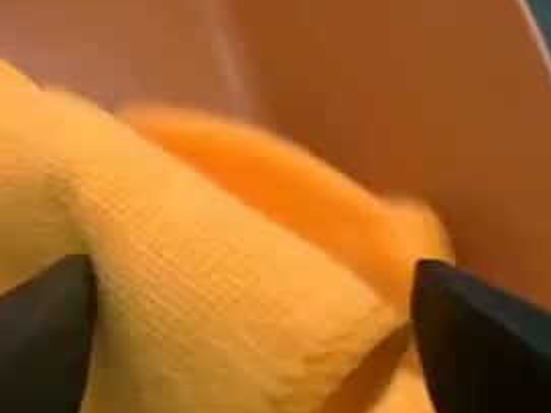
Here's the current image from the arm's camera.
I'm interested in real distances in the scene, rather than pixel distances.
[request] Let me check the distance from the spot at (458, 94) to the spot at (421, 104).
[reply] 1.4 centimeters
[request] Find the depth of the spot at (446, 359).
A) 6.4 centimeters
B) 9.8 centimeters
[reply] B
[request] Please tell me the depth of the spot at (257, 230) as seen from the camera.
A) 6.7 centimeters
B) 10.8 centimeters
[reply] B
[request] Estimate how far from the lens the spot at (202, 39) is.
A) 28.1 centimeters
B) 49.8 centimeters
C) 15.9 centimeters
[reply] A
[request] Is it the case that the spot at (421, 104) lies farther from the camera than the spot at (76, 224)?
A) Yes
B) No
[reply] A
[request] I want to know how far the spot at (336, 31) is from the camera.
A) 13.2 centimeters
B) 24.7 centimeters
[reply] B
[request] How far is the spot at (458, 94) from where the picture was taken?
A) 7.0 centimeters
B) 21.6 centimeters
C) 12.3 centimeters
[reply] B
